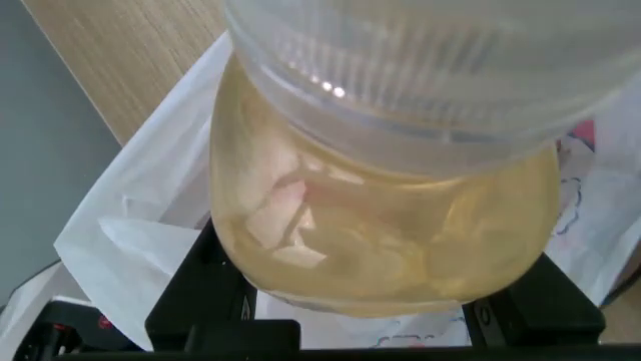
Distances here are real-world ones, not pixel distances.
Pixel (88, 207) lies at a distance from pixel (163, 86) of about 8.1 centimetres.
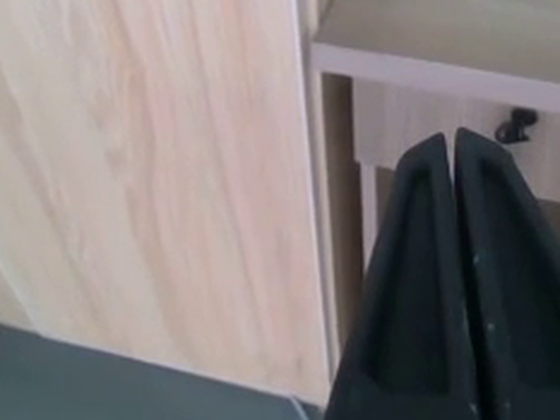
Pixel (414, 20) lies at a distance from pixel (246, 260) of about 30.0 centimetres.
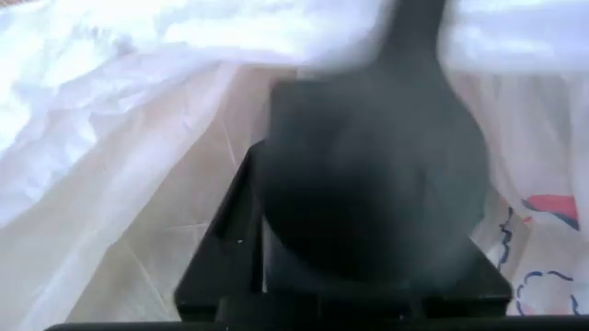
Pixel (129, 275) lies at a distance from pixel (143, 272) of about 0.7 centimetres.
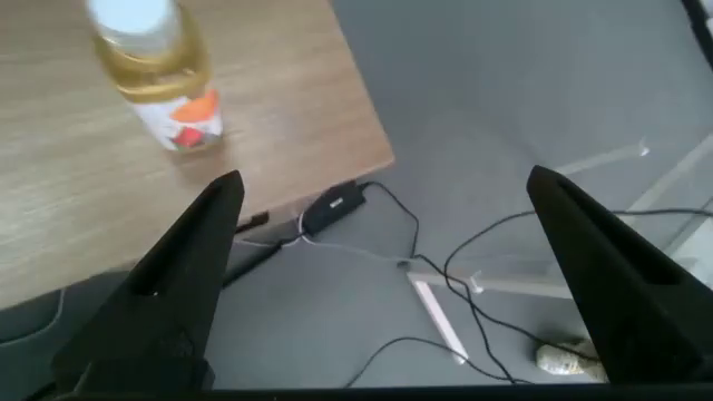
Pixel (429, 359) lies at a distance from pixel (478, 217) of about 47.4 centimetres.
